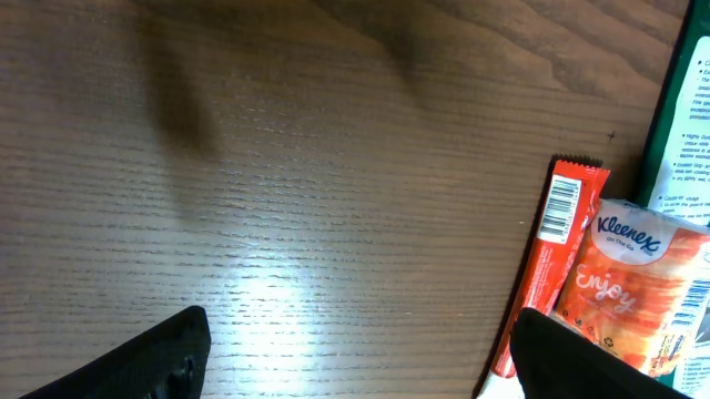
(1) If a gradient fades the image to black at its bottom edge, which of the orange Kleenex tissue pack or the barcode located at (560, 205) would be dimmed more?
Solution: the orange Kleenex tissue pack
(2) After a horizontal flip of this photo, the barcode would be on which side of the gripper: right or left?
Solution: left
